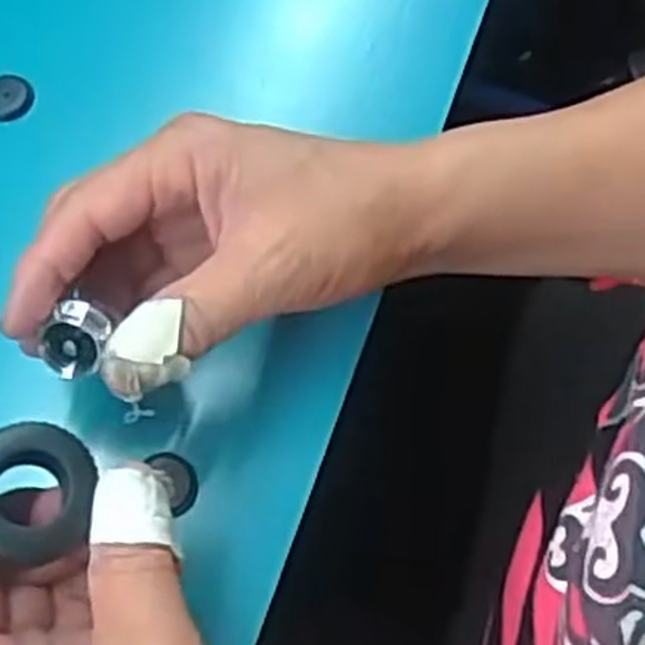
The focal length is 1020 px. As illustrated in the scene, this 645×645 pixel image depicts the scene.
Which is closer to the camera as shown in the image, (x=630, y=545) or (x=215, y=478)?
(x=630, y=545)

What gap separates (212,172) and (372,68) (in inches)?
5.80

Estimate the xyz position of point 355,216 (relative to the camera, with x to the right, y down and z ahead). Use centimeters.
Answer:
(1.0, -3.2, 31.0)

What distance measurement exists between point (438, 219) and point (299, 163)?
0.161 feet

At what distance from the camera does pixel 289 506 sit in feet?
1.135

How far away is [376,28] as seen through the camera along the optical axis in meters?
0.434

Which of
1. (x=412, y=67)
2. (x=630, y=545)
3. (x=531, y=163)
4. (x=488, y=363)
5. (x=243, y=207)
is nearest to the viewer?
(x=630, y=545)

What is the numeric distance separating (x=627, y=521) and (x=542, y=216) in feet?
0.362

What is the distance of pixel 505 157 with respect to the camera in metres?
0.334

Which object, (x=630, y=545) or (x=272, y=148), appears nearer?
(x=630, y=545)

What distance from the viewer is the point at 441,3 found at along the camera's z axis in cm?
43.4

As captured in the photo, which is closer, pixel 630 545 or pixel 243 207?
pixel 630 545

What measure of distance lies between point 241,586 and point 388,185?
0.139 m

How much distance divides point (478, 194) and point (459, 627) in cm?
28.3

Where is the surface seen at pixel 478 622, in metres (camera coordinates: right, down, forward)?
(0.078, 0.149, 0.527)

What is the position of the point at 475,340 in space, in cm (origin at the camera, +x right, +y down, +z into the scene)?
(7.6, 0.9, 51.2)

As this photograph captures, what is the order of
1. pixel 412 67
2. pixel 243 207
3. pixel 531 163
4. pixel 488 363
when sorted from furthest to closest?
pixel 488 363
pixel 412 67
pixel 531 163
pixel 243 207

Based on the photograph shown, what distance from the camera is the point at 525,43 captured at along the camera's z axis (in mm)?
721

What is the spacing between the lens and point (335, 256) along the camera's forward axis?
12.06 inches

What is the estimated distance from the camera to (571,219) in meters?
0.344

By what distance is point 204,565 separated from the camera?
34.5 cm

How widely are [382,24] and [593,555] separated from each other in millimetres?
250

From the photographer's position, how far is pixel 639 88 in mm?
356
